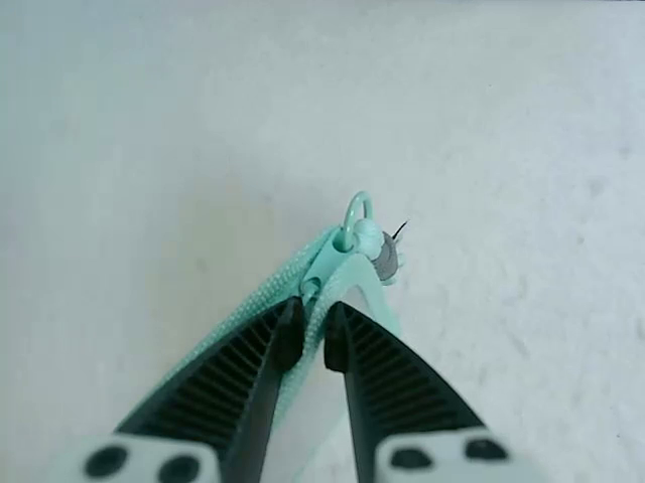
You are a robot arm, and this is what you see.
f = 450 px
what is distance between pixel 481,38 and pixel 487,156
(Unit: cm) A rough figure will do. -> 9 cm
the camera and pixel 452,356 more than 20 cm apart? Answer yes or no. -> Yes
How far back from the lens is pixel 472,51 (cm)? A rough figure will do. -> 34 cm
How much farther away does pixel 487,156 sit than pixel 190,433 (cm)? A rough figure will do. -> 24 cm
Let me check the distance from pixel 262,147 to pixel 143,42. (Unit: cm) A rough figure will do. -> 15 cm
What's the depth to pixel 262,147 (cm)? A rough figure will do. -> 35 cm
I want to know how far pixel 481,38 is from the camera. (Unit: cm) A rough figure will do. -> 34 cm
